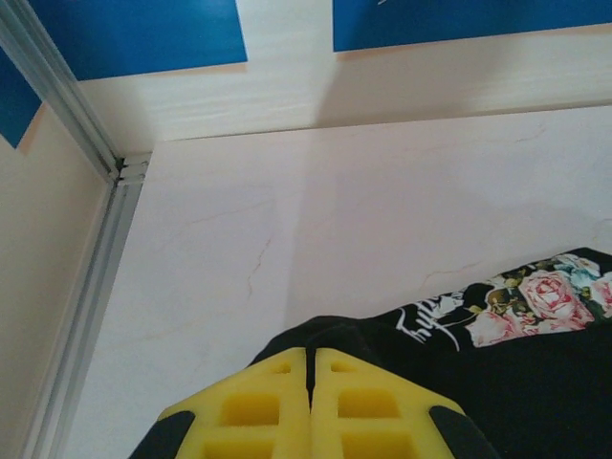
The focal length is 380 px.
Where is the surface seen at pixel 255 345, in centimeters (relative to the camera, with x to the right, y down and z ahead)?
(-5.7, 13.2, 42.4)

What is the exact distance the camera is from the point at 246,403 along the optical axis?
72 millimetres

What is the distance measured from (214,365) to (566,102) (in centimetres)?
69.4

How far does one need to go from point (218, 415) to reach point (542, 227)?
0.536 meters

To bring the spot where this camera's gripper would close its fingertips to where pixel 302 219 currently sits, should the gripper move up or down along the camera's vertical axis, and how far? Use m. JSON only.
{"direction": "up", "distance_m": 0.048}

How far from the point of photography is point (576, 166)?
545mm

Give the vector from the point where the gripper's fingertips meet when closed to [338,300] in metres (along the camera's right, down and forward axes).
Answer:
(0.037, 0.051, 0.356)

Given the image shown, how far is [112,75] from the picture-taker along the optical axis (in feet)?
1.767

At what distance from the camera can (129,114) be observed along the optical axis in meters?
0.593

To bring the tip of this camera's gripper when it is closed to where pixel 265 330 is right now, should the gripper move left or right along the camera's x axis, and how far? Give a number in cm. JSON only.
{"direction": "left", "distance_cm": 4.9}

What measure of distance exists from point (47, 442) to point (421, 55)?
26.49 inches

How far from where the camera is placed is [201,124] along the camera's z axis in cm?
62.0

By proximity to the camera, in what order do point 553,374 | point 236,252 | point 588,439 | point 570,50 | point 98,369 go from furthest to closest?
point 570,50
point 236,252
point 98,369
point 553,374
point 588,439

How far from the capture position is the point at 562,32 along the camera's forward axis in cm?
53.7

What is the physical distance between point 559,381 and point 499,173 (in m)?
0.304

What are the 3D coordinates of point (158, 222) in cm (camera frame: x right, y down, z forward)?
(-21.3, -1.0, 54.0)

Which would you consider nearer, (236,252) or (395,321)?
(395,321)

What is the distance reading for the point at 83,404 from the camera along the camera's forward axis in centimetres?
39.9

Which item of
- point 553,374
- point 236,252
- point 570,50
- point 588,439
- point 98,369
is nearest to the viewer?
point 588,439

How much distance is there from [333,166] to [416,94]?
0.603 feet

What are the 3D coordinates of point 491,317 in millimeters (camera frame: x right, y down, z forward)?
(188, 90, 380)

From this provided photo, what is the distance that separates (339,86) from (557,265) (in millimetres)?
385

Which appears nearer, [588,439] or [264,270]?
[588,439]

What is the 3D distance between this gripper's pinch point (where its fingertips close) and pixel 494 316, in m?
0.349

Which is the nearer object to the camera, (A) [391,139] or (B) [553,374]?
(B) [553,374]

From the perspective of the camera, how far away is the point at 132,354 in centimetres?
42.7

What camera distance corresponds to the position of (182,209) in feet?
1.805
